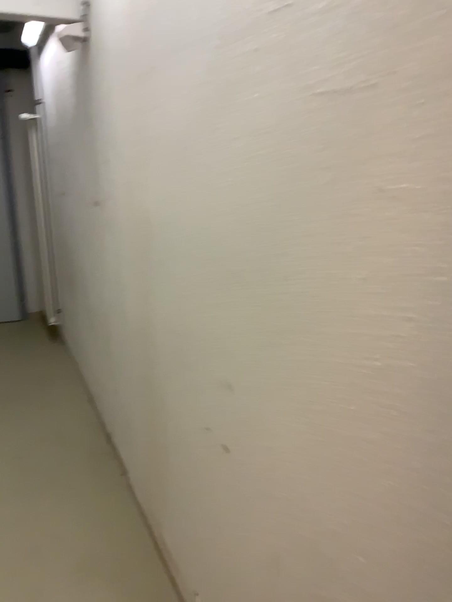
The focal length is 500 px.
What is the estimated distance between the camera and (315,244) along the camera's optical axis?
2.68 feet

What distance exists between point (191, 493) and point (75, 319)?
2.27 m

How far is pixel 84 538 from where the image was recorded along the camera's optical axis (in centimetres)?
209

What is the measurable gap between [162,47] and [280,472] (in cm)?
112

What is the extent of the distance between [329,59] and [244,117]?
267mm

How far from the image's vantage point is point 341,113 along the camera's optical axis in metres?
0.72

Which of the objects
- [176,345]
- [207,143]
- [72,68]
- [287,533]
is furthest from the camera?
[72,68]

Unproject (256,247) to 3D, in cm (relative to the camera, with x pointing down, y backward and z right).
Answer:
(-9, -100, 6)

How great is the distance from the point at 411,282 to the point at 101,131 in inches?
71.1

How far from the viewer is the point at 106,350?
2533 millimetres

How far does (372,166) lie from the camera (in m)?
0.68

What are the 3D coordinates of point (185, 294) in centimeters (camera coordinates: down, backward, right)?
(0, -139, -11)

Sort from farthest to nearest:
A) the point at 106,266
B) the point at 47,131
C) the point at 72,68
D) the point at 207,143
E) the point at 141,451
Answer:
1. the point at 47,131
2. the point at 72,68
3. the point at 106,266
4. the point at 141,451
5. the point at 207,143

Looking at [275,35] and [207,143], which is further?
[207,143]

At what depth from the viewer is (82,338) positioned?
10.9ft

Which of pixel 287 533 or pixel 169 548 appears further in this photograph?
pixel 169 548

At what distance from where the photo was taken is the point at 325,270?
2.62ft

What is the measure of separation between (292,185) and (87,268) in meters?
2.18

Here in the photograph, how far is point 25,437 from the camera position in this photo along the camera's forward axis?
2883mm

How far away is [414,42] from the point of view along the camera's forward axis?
0.60 m

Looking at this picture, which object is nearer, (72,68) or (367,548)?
(367,548)

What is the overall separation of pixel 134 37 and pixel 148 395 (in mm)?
1225

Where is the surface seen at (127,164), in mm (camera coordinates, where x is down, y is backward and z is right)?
(-468, -1802, -353)
